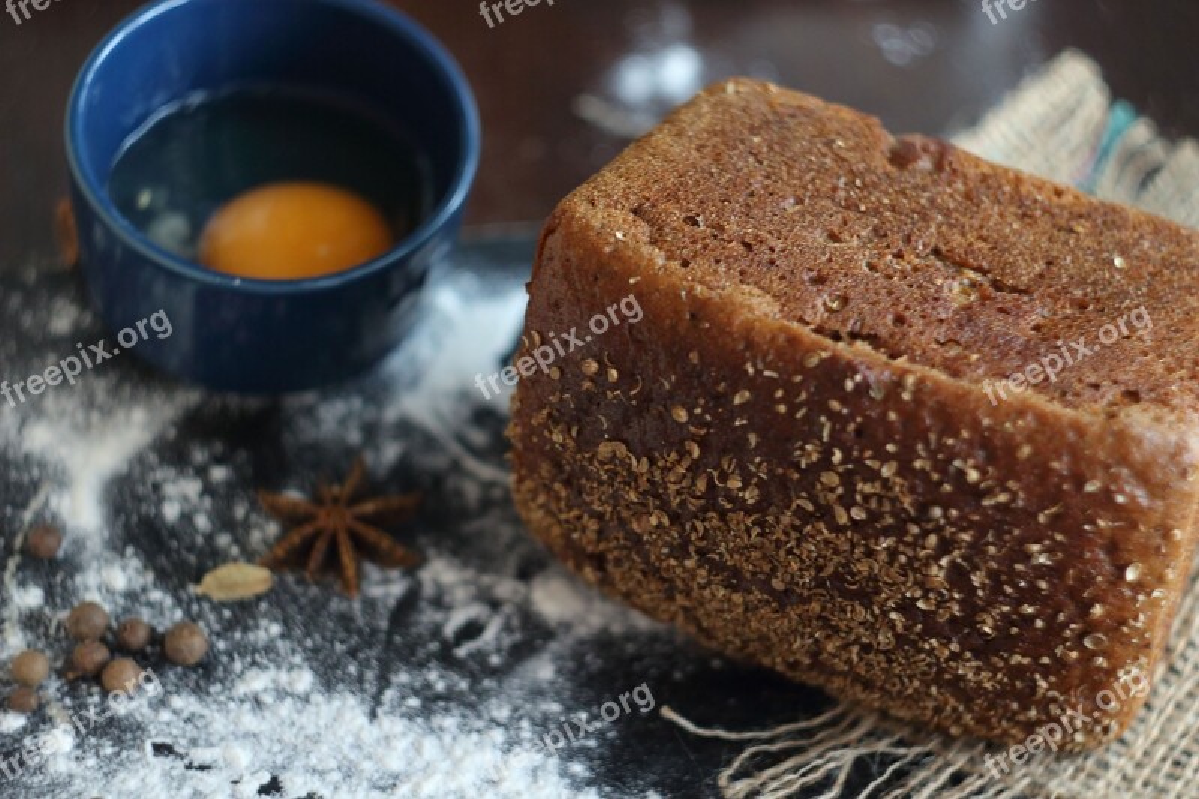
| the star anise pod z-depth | 15.1 inches |
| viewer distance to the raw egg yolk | 15.7 inches |
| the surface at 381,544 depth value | 15.2 inches |
